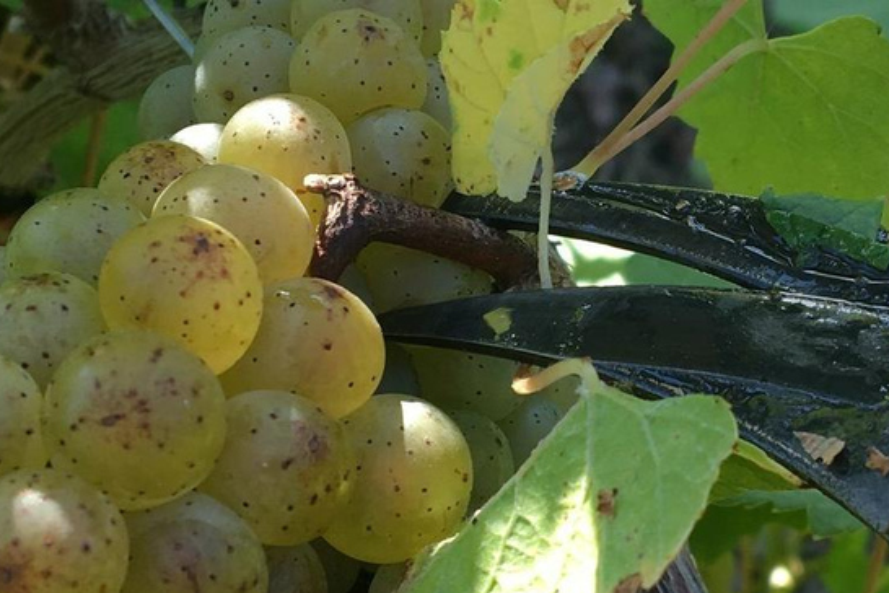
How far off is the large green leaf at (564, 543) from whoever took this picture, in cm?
19.5 cm
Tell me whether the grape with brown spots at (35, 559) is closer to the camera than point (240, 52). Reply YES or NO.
YES
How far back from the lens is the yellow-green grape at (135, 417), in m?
0.185 m
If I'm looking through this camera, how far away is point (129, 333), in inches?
7.5 in
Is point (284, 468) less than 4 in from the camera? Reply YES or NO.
NO
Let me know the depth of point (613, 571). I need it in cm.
18.8 cm
